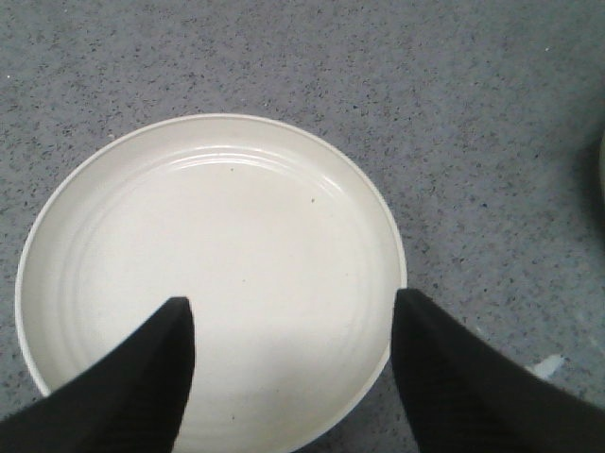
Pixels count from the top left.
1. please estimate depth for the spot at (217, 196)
0.292 m
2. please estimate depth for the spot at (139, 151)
0.290 m
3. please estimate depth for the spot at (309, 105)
0.351 m
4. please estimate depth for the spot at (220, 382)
0.233 m
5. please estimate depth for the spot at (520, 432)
0.062 m
